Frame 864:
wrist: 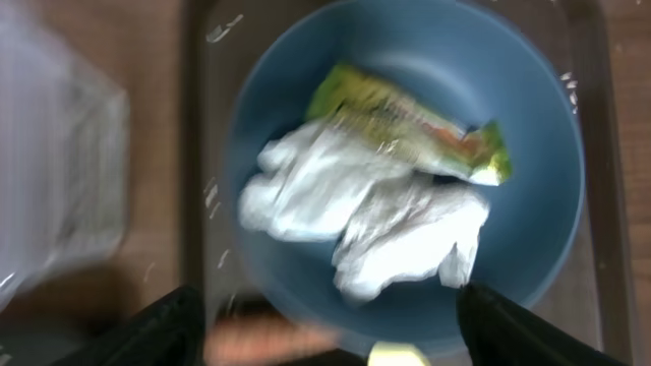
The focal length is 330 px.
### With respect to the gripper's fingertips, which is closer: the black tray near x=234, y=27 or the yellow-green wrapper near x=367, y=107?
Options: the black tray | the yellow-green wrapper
the yellow-green wrapper

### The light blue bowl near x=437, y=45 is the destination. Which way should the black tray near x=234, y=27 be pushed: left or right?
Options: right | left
right

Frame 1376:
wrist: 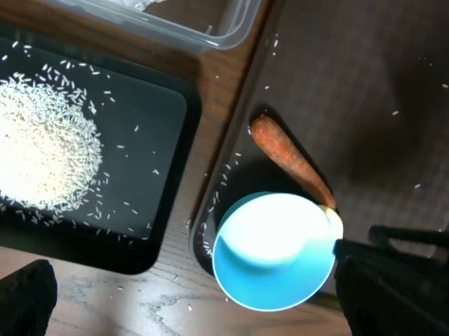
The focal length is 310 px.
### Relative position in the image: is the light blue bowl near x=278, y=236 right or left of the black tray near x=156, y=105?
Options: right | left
right

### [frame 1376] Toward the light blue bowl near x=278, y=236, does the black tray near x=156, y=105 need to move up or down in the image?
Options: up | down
down

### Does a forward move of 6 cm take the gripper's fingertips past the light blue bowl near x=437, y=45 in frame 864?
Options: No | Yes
No

